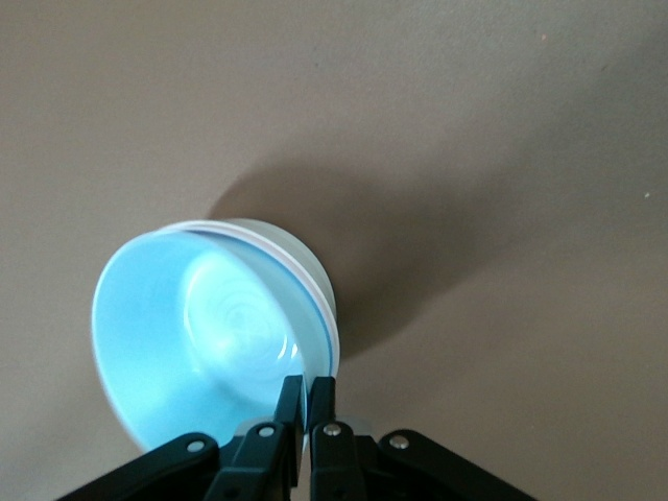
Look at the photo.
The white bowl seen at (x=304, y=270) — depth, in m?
That's 0.18 m.
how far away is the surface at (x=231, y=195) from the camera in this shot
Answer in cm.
22 cm from the camera.
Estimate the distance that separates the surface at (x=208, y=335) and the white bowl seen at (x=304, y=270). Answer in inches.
My estimate is 3 in.
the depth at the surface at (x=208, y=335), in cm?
Depth: 21 cm.
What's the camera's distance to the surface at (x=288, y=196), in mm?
That's 215 mm.
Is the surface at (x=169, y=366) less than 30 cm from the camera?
yes
